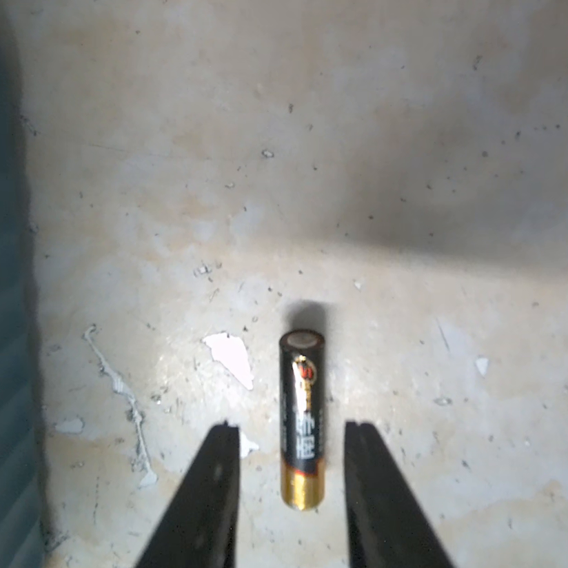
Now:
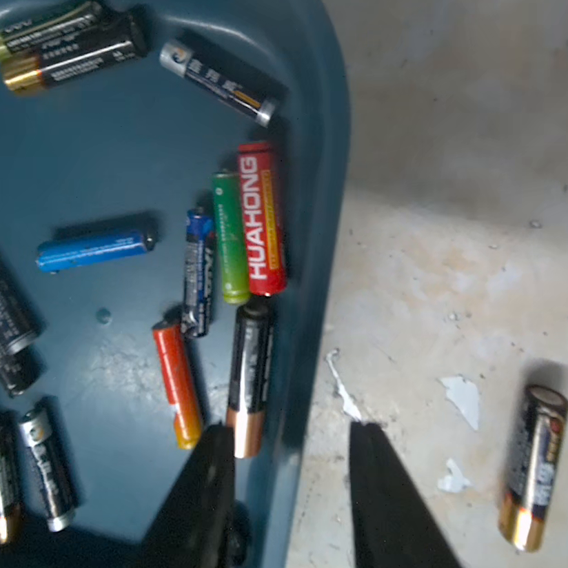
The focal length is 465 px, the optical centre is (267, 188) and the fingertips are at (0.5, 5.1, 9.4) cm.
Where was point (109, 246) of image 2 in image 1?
out of view
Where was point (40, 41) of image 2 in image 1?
out of view
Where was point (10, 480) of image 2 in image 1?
out of view
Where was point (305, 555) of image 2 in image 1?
[107, 547]
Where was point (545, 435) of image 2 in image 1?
[300, 383]
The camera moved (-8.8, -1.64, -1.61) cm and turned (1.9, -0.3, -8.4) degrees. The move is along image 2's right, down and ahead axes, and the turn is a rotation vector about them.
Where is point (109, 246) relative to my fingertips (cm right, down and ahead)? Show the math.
Match in image 1: out of view, so can't triangulate
Depth: about 16.2 cm
Right of the camera = (x - centre x) * depth / focal length = (109 - 267) * 16.2 / 465 = -5.5 cm
Down from the camera = (y - centre y) * depth / focal length = (246 - 188) * 16.2 / 465 = 2.0 cm
From the fingertips = (right, down, depth) - fingertips = (-5.5, 2.0, 16.2) - (0.5, 5.1, 9.4) = (-6.0, -3.1, 6.8) cm
Would the fingertips close on that exact spot? no
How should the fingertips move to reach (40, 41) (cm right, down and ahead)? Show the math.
Match in image 1: out of view, so can't triangulate
Depth: about 15.6 cm
Right of the camera: about -7.7 cm
Down from the camera: about -4.6 cm
From the fingertips = (right, down, depth) - fingertips = (-7.7, -4.6, 15.6) - (0.5, 5.1, 9.4) = (-8.2, -9.7, 6.2) cm
Would the fingertips close on that exact spot? no
